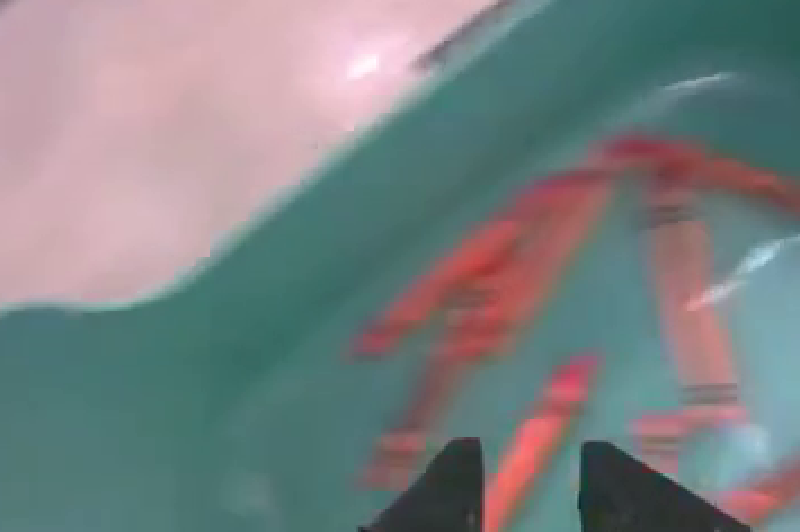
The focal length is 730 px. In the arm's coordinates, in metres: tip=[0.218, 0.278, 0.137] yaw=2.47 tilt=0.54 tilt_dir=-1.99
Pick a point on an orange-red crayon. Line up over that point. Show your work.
Orange-red crayon: pixel (539, 436)
Where the gripper would land: (561, 470)
Error right in the picture ≈ -0.007 m
Error up in the picture ≈ 0.011 m
Picture right, in the arm's axes = (cos(yaw), sin(yaw)) = (cos(2.47), sin(2.47)) = (-0.783, 0.622)
Picture up, in the arm's axes = (-sin(yaw), cos(yaw)) = (-0.622, -0.783)
Move = error right * picture right + error up * picture up = -0.007 * (-0.783, 0.622) + 0.011 * (-0.622, -0.783) = (-0.001, -0.013) m
Goal = tip + move = (0.218, 0.278) + (-0.001, -0.013) = (0.217, 0.265) m
Distance to move = sqrt((-0.001)^2 + (-0.013)^2) = 0.013 m
Already lined up (within 0.02 m)? 0.013 < 0.02, so yes
